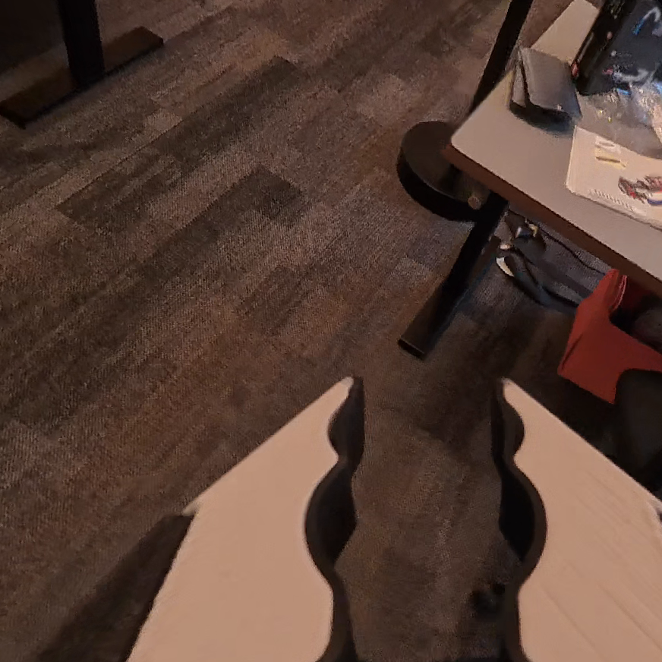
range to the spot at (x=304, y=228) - 188 centimetres
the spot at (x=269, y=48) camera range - 235 centimetres
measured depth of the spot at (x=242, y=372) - 154 centimetres
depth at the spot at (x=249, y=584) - 8 centimetres
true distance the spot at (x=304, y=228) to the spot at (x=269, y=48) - 81 centimetres
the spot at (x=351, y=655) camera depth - 8 centimetres
